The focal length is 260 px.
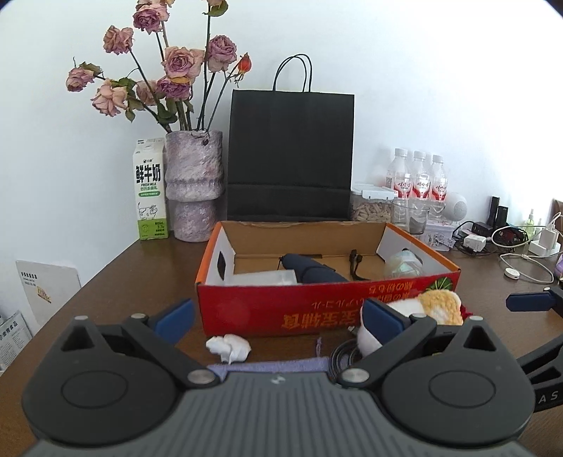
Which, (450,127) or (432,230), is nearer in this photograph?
(432,230)

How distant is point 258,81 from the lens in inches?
21.81

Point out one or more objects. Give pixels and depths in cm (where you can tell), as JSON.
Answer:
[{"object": "milk carton", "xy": [150, 190], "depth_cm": 53.3}, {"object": "purple cloth", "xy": [271, 367]}, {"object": "red cardboard box", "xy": [316, 309], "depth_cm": 27.0}, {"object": "crumpled tissue", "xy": [229, 346], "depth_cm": 23.3}, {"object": "black paper bag", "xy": [290, 154], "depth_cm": 51.1}, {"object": "navy pouch", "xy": [312, 270], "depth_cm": 34.6}]

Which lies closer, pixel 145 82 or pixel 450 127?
pixel 145 82

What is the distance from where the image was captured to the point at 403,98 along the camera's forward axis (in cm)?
56.9

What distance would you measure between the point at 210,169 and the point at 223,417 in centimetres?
52.0

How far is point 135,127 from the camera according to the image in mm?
575

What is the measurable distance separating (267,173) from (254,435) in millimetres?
508

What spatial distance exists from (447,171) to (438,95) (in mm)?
223

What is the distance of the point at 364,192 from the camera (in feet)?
1.725

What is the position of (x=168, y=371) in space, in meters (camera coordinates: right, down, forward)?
(-0.030, 0.037, 0.061)

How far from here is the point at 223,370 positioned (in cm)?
21.9

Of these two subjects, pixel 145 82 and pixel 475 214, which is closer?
pixel 145 82

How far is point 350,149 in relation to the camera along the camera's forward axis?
497mm

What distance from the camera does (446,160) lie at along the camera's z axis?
2.035 feet

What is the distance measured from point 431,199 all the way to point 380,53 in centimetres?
41.2

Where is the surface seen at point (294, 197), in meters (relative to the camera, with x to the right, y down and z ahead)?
(0.032, -0.078, 0.535)

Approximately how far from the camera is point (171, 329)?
0.350ft
